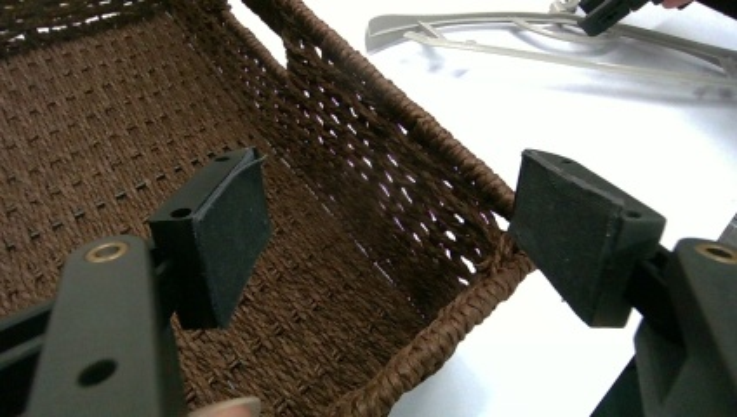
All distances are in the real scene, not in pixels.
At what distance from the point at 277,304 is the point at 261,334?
0.017m

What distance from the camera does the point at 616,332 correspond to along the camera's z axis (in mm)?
226

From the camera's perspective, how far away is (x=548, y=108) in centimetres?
33.2

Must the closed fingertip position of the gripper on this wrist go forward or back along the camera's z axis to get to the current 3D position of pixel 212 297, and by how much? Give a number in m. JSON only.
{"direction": "back", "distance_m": 0.028}

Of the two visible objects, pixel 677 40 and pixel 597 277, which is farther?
pixel 677 40

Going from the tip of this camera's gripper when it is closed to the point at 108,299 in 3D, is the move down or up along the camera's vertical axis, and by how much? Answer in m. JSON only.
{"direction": "down", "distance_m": 0.020}

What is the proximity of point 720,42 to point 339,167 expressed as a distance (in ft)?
1.625

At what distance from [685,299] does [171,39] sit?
0.378 meters

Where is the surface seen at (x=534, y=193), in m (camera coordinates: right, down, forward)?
(0.043, -0.004, 0.098)

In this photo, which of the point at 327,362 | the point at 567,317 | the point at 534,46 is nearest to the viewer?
the point at 327,362

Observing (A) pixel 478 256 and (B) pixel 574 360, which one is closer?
(A) pixel 478 256

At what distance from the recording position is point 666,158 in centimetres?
31.5

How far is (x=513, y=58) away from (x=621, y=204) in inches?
13.36

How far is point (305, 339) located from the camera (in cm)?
20.1

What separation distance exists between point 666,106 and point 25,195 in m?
0.514

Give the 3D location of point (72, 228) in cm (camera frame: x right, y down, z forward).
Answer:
(-17.4, 1.2, 22.0)

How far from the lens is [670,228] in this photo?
275 millimetres

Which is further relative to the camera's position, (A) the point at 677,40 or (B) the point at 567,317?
(A) the point at 677,40

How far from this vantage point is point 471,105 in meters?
0.322

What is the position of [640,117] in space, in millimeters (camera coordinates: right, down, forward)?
(247, -83, 340)

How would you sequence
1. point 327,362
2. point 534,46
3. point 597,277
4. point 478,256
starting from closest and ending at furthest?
point 597,277, point 478,256, point 327,362, point 534,46

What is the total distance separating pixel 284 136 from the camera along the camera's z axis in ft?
0.823

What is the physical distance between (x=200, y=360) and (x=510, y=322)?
17.1cm

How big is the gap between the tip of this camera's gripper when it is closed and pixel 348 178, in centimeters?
10.0

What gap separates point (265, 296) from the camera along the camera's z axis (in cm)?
21.1

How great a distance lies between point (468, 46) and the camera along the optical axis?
0.364 meters

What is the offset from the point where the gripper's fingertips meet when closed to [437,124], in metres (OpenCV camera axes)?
(0.019, -0.025, 0.024)
